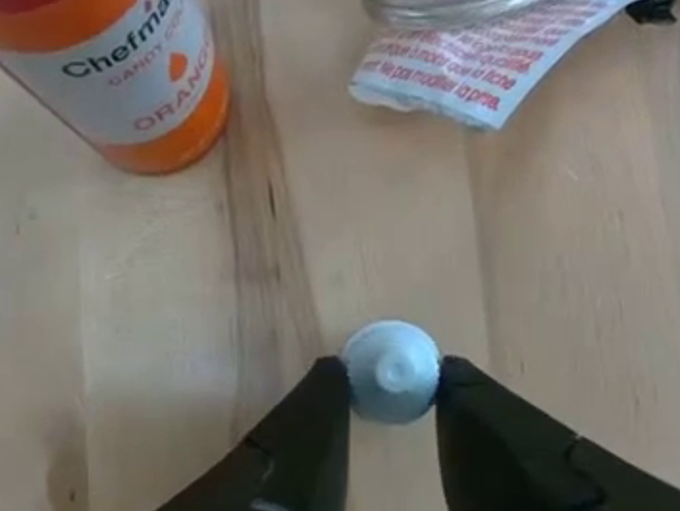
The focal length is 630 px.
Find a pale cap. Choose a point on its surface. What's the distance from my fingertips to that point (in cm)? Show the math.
Where the fingertips would meet: pixel (404, 393), depth ≈ 10.9 cm
Pale cap: pixel (392, 365), depth ≈ 10.4 cm
Ahead = object depth - fingertip depth = 10.4 - 10.9 = -0.5 cm
Right of the fingertips ≈ -0.3 cm
Down from the fingertips ≈ -0.5 cm
Straight-line distance = sqrt(ahead^2 + right^2 + down^2) = sqrt((-0.5)^2 + (-0.3)^2 + (-0.5)^2) = 0.8 cm
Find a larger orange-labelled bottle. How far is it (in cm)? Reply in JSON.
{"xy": [116, 58], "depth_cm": 9.1}
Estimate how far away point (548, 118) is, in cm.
14.4
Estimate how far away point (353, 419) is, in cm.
13.5
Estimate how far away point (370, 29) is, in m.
0.146
